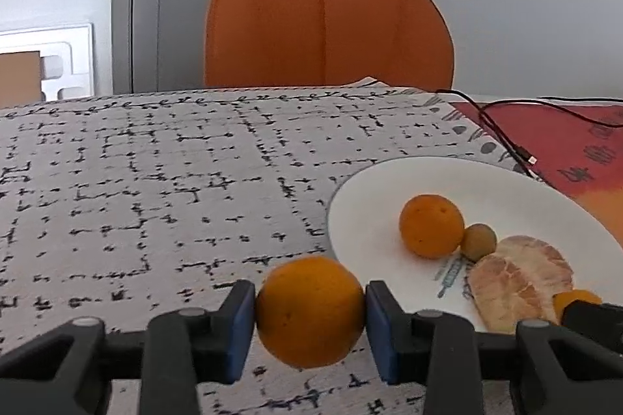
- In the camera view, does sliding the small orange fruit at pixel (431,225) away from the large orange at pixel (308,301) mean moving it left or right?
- Right.
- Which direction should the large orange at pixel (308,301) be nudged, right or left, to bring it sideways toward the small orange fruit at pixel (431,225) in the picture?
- Right.
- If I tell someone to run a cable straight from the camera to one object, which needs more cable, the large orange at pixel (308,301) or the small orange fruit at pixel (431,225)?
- The small orange fruit.
